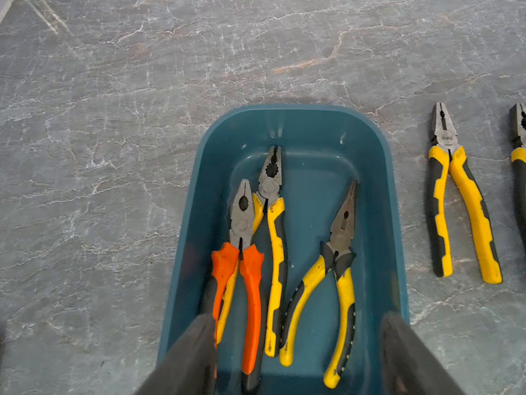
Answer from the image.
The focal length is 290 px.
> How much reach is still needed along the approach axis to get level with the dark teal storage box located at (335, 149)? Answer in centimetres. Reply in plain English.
The approach-axis offset between the TCP and the dark teal storage box located at (335, 149) is 21.7 centimetres.
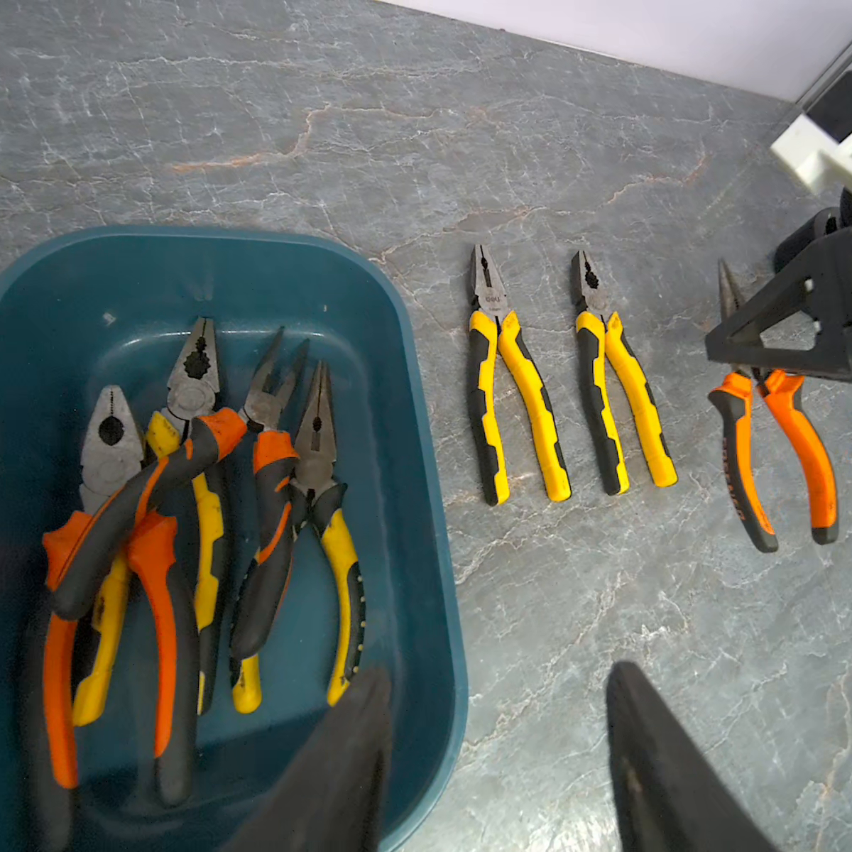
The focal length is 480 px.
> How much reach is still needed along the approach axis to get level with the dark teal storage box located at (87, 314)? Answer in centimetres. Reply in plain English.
The approach-axis offset between the TCP and the dark teal storage box located at (87, 314) is 16.0 centimetres.
